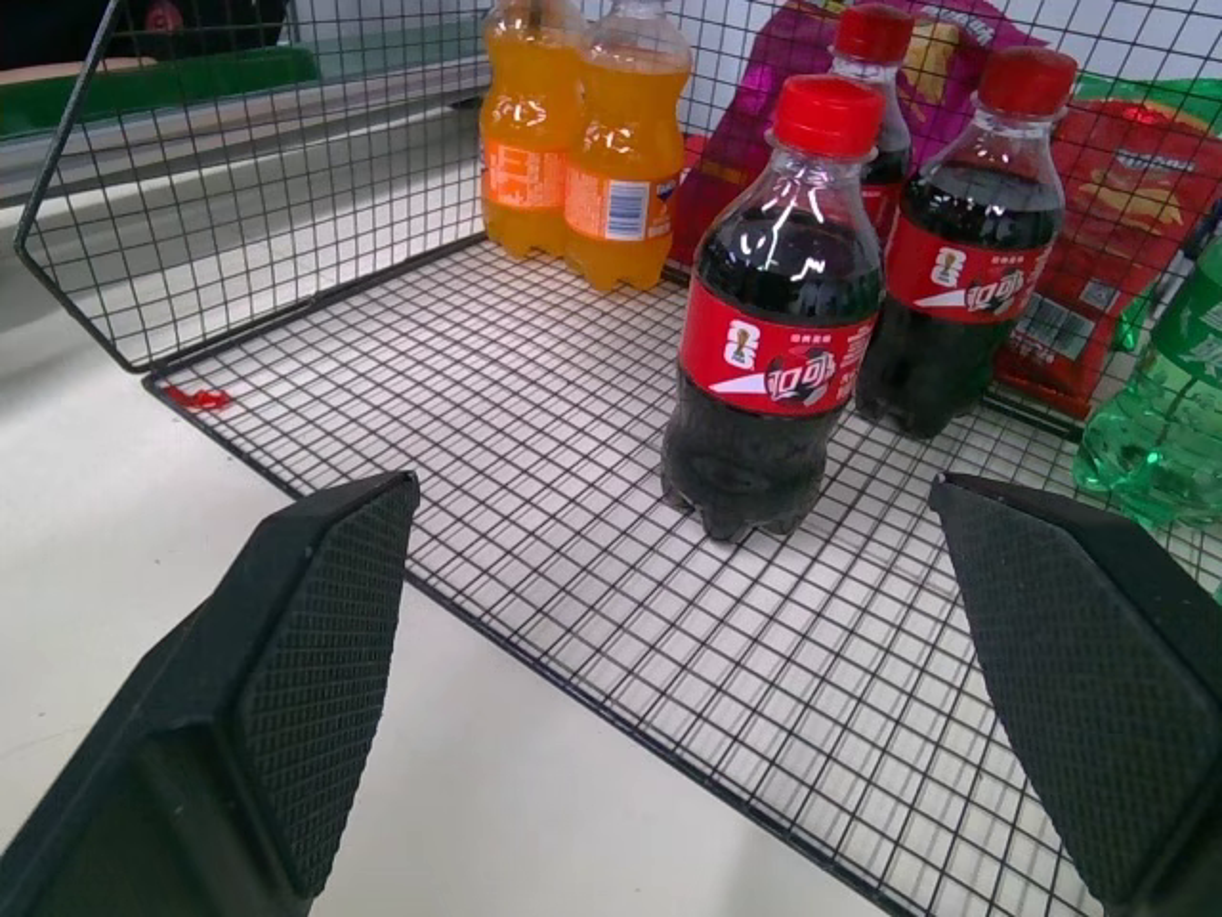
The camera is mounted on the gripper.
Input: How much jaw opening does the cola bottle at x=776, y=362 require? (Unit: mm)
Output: 58
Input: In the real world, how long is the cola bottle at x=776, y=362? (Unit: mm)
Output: 155
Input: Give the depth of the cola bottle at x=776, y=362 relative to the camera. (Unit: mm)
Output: 234
